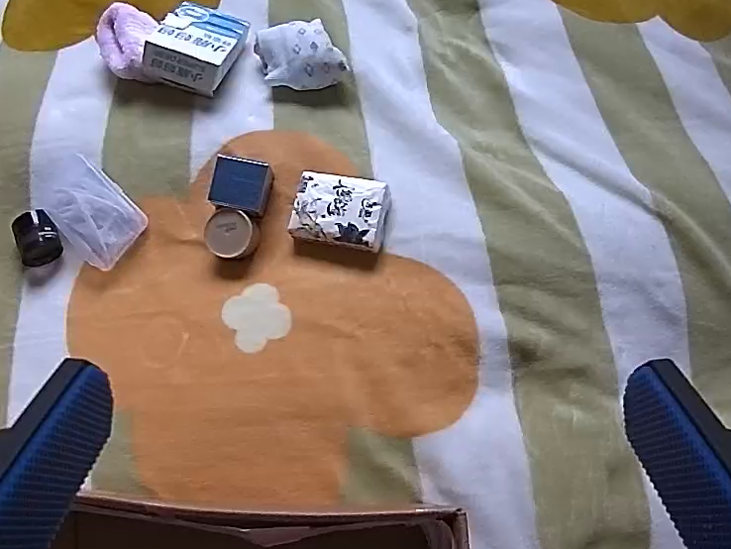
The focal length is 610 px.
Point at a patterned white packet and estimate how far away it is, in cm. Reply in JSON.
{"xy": [341, 209], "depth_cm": 41.1}
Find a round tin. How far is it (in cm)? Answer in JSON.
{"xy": [232, 234], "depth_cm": 40.5}
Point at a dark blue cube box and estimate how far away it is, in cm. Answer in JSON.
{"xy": [242, 182], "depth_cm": 40.8}
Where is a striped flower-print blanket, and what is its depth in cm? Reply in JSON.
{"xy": [613, 153], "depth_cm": 45.4}
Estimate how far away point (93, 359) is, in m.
0.37
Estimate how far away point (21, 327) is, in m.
0.39
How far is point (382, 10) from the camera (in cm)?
54.9
